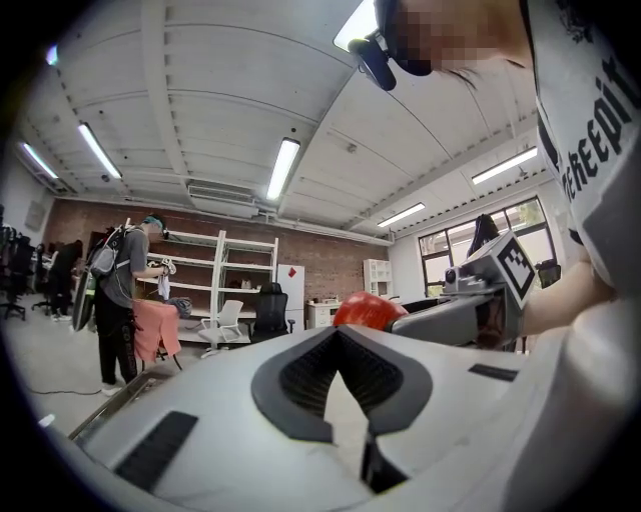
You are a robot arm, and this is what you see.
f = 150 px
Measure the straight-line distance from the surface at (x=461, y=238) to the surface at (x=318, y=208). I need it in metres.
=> about 3.762 m
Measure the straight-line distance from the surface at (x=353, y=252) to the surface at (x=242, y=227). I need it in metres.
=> about 2.931 m
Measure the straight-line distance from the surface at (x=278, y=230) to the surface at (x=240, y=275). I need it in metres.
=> about 1.322 m
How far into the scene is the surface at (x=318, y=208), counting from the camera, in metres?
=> about 3.304 m
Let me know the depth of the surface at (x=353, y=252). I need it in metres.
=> about 4.298 m
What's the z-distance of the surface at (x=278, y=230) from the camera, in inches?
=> about 132.9 in
